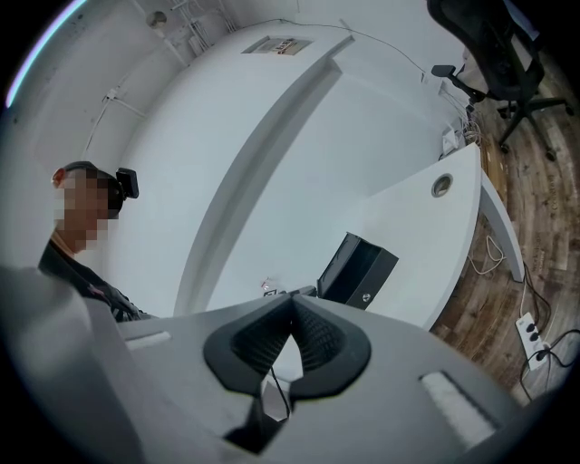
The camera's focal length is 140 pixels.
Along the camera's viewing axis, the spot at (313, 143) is 0.733 m out.
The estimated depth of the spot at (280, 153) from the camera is 0.752 m.
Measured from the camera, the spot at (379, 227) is 0.443 m away.
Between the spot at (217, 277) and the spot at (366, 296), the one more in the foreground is the spot at (366, 296).
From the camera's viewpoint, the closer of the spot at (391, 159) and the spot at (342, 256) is the spot at (342, 256).
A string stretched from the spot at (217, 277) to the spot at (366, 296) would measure 0.827 m.
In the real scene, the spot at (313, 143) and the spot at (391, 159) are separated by 0.503 m, point to point.
